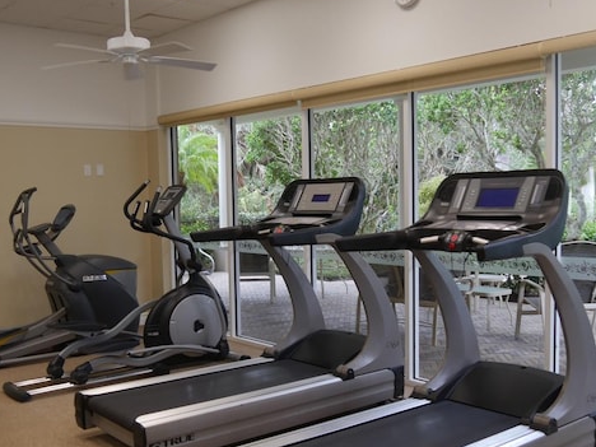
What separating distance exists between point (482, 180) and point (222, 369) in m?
2.07

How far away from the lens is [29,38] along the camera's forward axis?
691 centimetres

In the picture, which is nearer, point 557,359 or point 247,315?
point 557,359

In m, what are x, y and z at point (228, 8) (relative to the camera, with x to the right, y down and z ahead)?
(-0.62, -1.93, 6.43)

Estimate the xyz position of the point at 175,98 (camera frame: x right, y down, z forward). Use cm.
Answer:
(-126, -127, 729)

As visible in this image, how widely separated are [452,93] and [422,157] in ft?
1.59

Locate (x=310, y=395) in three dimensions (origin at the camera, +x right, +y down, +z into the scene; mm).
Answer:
(70, 996, 4051)

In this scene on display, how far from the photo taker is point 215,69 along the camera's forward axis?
21.9 feet

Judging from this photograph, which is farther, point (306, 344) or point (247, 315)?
point (247, 315)

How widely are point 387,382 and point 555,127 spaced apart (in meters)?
1.83

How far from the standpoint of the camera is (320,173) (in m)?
5.85

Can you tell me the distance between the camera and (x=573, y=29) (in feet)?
13.1

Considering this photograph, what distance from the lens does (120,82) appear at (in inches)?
296

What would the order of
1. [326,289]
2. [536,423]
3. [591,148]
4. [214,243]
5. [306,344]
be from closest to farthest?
[536,423], [591,148], [306,344], [326,289], [214,243]

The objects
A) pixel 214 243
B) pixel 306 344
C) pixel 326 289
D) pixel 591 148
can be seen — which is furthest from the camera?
pixel 214 243

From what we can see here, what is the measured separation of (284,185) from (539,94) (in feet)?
8.56

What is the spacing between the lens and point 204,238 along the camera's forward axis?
471 centimetres

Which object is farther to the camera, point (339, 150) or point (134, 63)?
point (339, 150)

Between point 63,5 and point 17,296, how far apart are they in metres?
2.75

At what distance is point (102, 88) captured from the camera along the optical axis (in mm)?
7390

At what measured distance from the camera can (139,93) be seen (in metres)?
7.67

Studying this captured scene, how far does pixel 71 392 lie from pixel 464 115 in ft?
11.1

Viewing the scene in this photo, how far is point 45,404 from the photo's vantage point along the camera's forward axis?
186 inches
